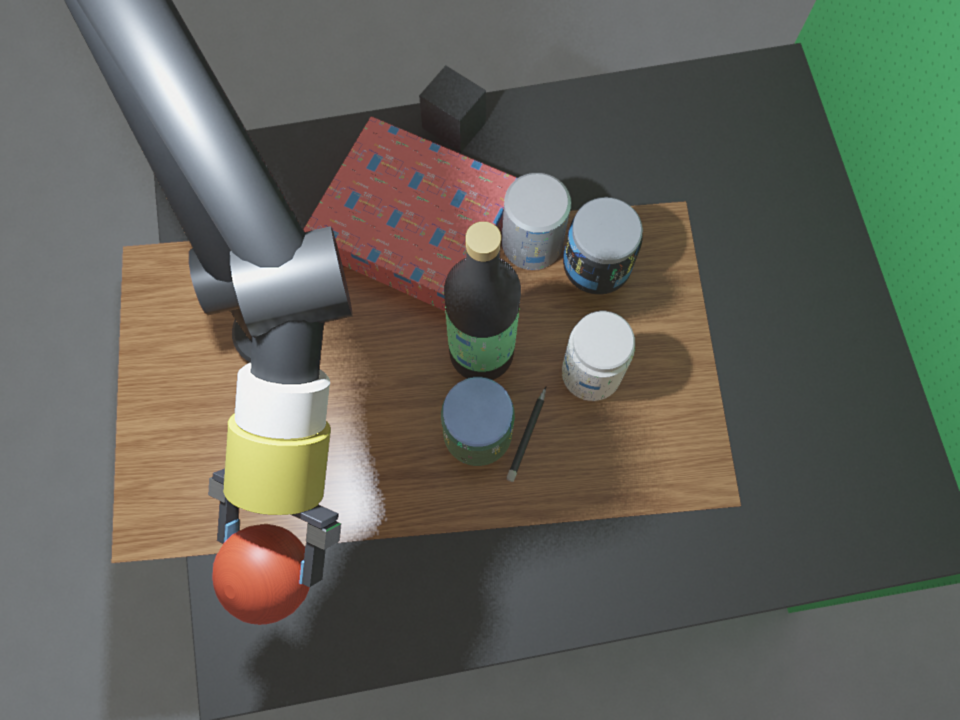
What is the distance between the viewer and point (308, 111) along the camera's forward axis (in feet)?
6.491

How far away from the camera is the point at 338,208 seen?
108.1 cm

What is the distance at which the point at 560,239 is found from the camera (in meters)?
1.061

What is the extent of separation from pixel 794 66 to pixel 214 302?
32.02 inches

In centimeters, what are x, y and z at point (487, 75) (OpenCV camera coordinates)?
(1.6, -62.1, 200.9)

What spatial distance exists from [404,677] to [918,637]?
1.102 meters

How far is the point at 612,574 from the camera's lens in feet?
3.284

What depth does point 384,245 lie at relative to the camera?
1066 mm

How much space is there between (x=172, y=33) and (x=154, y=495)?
59.9 centimetres

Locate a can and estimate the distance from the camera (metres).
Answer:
(535, 220), 1.013 metres

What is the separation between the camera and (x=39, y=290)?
184.5 centimetres

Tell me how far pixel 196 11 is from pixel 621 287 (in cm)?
142.7

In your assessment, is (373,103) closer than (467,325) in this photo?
No

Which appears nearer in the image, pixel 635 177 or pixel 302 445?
pixel 302 445

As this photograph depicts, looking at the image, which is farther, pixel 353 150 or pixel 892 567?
pixel 353 150

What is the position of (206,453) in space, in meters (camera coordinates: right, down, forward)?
(-0.309, 0.106, 1.041)

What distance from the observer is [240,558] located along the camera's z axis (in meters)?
0.702

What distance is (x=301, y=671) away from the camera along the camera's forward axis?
0.968m

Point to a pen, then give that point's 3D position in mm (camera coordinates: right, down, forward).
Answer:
[526, 437], at (52, 87, 1039)
